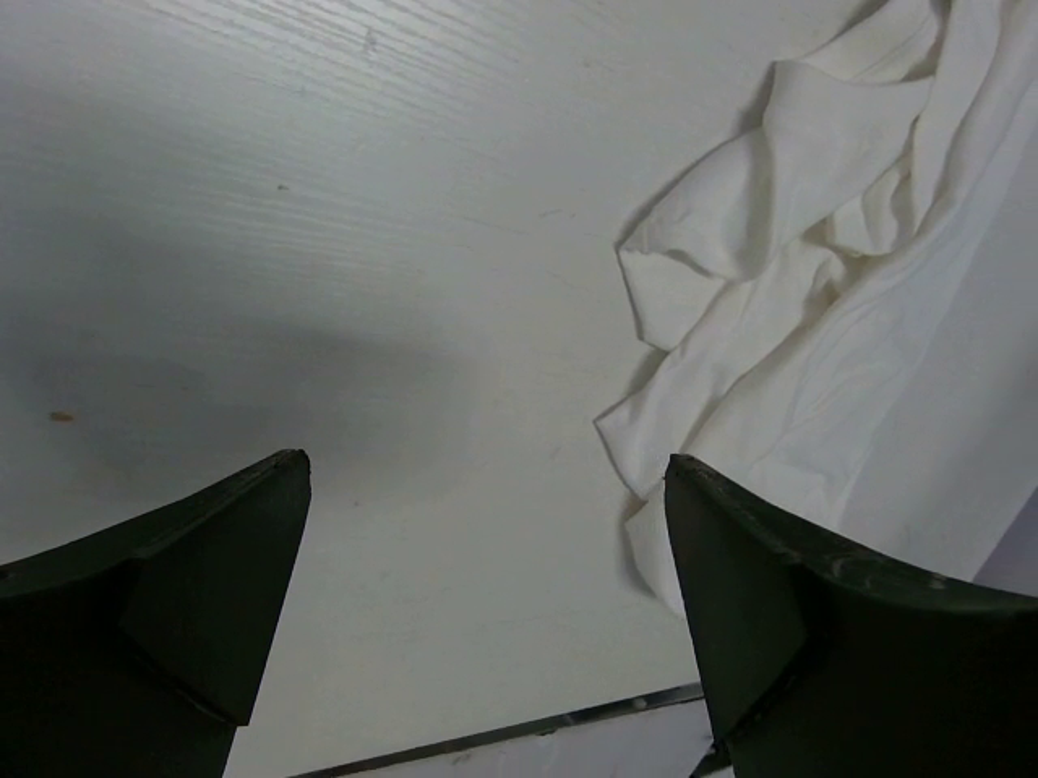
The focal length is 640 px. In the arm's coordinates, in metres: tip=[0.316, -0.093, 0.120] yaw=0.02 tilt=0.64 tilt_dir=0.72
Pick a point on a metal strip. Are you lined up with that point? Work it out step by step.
Metal strip: pixel (487, 738)
Where the gripper would land if lowered straight down: (351, 322)
Gap right in the picture ≈ 0.053 m
Gap up in the picture ≈ -0.291 m
Picture right, in the arm's axes = (cos(yaw), sin(yaw)) = (cos(0.02), sin(0.02)) = (1.000, 0.020)
Picture up, in the arm's axes = (-sin(yaw), cos(yaw)) = (-0.020, 1.000)
Move = gap right × picture right + gap up × picture up = 0.053 × (1.000, 0.020) + (-0.291) × (-0.020, 1.000) = (0.059, -0.290) m
New position = tip + move = (0.316, -0.093) + (0.059, -0.290) = (0.375, -0.383) m
Length of the move = √(0.059² + (-0.290)²) = 0.296 m
Lined up (within 0.02 m)? 0.296 ≥ 0.02, so no
